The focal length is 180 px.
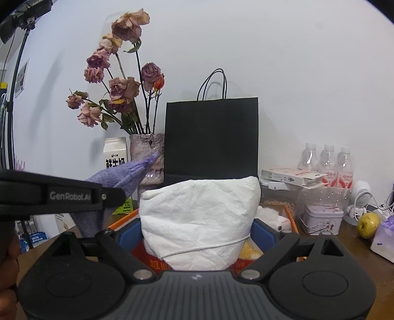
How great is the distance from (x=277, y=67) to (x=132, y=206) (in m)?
0.626

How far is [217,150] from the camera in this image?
0.442 metres

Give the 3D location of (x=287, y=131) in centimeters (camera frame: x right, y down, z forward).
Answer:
(26.2, -13.5, 47.7)

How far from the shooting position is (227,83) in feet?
1.646

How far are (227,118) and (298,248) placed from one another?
38.6cm

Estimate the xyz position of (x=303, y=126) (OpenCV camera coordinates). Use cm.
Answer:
(30.9, -14.8, 45.8)

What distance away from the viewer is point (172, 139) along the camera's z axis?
0.479 m

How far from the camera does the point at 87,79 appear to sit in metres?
0.432

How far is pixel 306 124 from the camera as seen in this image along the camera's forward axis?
453 millimetres

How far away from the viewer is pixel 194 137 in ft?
1.501

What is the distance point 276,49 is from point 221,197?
0.554 metres

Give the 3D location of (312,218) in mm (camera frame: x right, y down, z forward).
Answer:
(277, 101, 375)

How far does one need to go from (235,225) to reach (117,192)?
106mm

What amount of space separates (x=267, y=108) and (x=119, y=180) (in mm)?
465

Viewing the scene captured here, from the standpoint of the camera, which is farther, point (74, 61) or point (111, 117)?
point (74, 61)

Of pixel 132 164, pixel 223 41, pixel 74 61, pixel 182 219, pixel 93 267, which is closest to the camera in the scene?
pixel 93 267

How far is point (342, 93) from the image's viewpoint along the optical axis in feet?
1.266

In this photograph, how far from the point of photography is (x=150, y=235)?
0.419 ft

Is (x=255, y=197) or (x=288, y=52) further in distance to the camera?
(x=288, y=52)

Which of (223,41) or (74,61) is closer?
(223,41)

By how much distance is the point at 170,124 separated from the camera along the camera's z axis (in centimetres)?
47.4

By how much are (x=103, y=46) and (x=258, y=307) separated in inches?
22.46

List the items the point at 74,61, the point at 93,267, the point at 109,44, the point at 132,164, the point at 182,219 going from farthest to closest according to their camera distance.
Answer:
the point at 74,61 > the point at 109,44 > the point at 132,164 > the point at 182,219 > the point at 93,267
